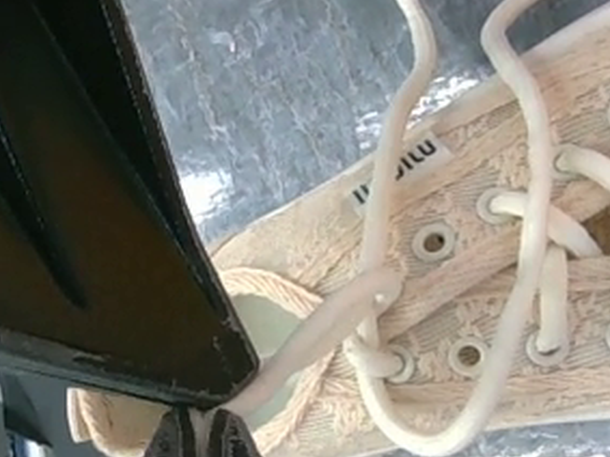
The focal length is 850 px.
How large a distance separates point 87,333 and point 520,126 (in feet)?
0.359

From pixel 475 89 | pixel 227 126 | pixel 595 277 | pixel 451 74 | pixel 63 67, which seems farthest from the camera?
pixel 227 126

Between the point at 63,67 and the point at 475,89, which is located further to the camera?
the point at 475,89

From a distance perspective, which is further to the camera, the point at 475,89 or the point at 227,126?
the point at 227,126

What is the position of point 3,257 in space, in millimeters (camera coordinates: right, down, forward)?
(-44, 4, 119)

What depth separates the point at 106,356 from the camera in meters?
0.129

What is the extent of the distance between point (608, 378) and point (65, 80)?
12.5cm

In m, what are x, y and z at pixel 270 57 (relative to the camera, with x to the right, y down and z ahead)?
(-0.012, -0.057, 0.295)

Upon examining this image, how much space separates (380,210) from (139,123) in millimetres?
76

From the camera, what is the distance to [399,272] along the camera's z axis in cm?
18.5

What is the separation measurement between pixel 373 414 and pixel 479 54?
118 mm

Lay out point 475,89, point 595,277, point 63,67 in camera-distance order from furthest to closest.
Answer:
point 475,89 → point 595,277 → point 63,67

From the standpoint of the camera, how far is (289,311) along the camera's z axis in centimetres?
19.9

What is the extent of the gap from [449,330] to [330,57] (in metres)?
0.126

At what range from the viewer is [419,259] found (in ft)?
0.609

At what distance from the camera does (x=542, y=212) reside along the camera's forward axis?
0.588ft

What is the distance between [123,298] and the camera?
13.2cm

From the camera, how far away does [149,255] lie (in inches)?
5.36

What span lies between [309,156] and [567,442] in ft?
0.394

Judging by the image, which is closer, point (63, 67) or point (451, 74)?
point (63, 67)

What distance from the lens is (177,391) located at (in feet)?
0.452

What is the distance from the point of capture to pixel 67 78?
0.130 metres

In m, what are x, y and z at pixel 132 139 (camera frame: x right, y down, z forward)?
(-0.027, -0.014, 0.133)
